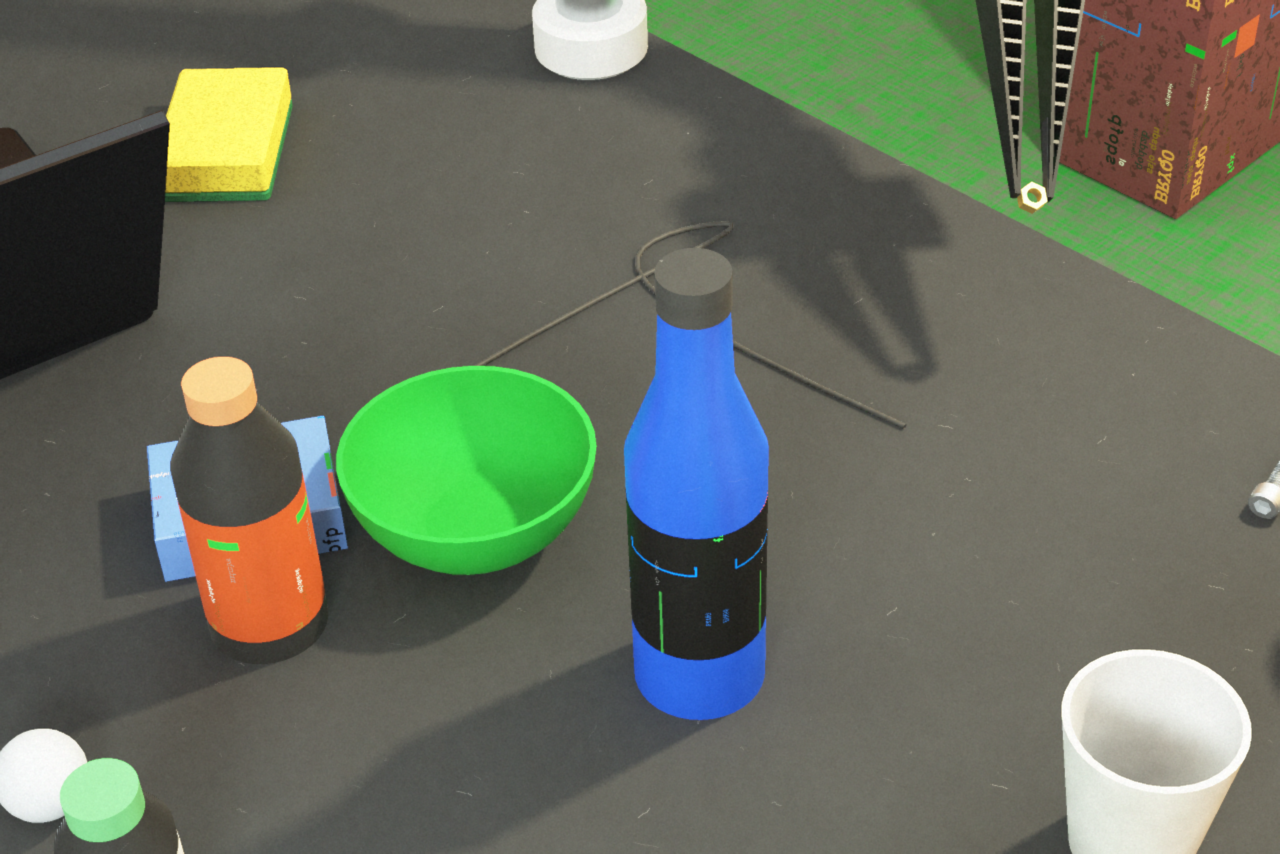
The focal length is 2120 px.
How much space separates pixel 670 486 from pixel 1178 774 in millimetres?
248

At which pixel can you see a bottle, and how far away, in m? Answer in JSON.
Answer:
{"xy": [697, 505], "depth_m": 0.859}

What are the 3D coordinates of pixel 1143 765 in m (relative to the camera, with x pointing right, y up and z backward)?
(0.213, -0.143, -0.896)

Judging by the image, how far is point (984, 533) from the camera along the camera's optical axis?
3.380 ft

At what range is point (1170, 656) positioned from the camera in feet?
2.830

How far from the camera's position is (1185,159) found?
2.206 meters

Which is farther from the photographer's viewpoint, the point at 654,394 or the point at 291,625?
the point at 291,625

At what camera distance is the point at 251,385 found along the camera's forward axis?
35.44 inches

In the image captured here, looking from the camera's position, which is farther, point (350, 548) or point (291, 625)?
point (350, 548)

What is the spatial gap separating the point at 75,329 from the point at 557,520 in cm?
32.0

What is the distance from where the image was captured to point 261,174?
4.065 feet

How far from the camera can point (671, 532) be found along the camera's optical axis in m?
0.872

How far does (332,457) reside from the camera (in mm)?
1085

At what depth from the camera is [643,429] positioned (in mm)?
859

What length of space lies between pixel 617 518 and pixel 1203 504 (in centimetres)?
28.8

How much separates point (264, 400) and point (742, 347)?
25.6cm

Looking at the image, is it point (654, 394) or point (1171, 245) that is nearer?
point (654, 394)

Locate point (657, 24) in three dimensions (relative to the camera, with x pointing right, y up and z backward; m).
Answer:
(0.021, 0.492, -2.585)
